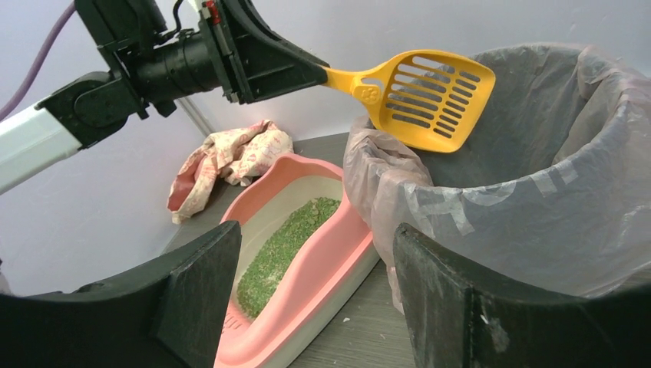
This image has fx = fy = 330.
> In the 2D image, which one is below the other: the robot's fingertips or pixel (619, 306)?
In the 2D image, pixel (619, 306) is below the robot's fingertips.
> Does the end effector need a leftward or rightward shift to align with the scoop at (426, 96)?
I'm going with right.
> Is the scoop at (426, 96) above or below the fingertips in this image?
The scoop at (426, 96) appears above the fingertips in the image.
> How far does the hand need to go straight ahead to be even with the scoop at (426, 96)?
Looks like 22.3 cm.
